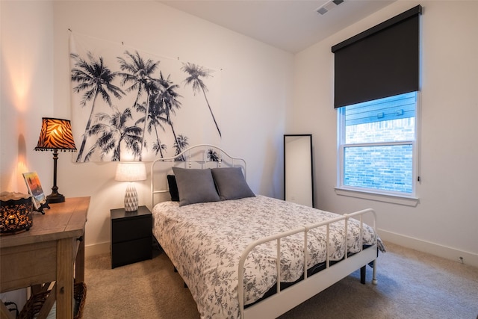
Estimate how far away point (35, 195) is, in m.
1.262
